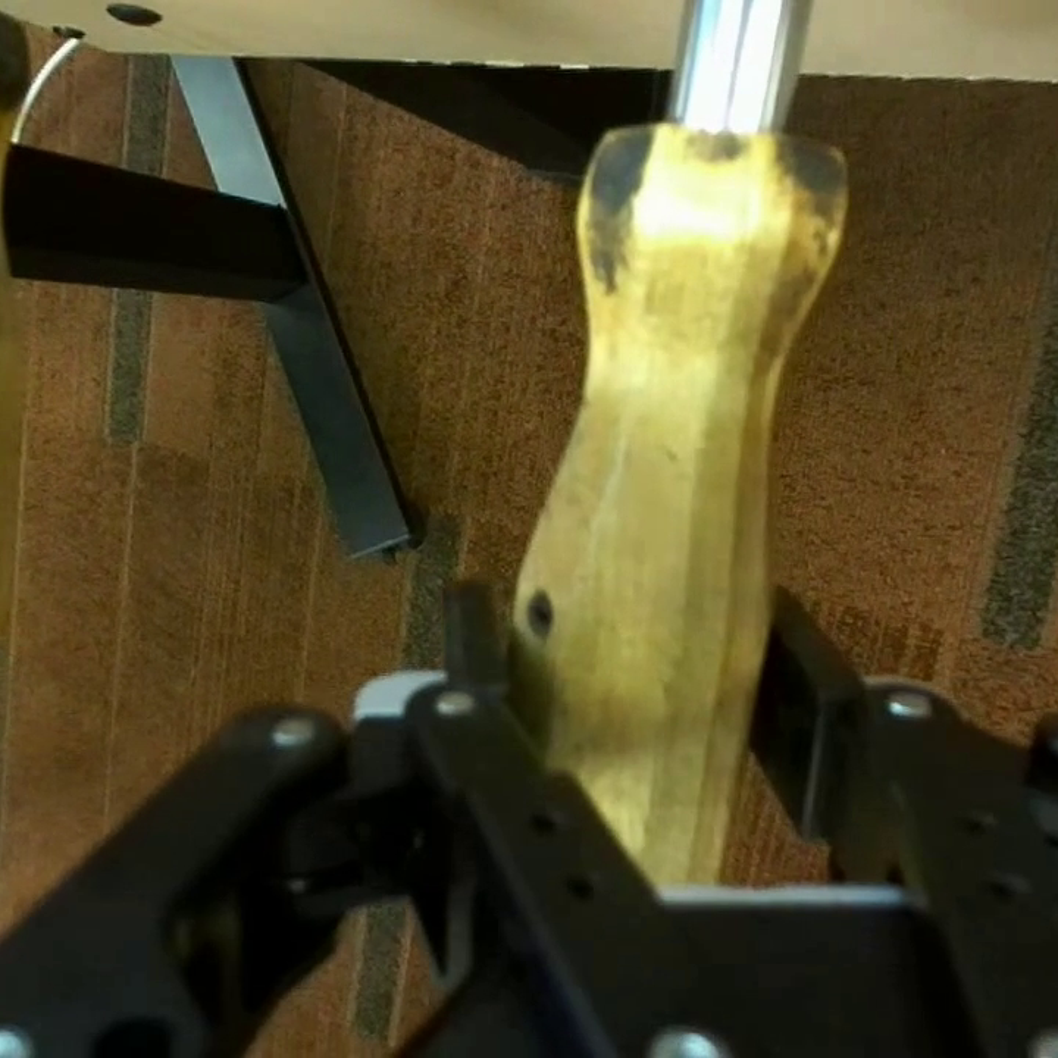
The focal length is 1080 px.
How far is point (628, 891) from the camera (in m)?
0.088
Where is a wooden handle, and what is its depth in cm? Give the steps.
Location: (709, 222)
Endpoints: (556, 480), (766, 518)
Size in pixels = √((766 − 556)² + (518 − 480)²) = 213 px
Physical size ≈ 2.7 cm
Distance = focal length × physical size / size in pixels = 1080 × 2.7 / 213 = 13.7 cm
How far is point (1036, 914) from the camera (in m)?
0.085
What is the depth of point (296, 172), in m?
1.123
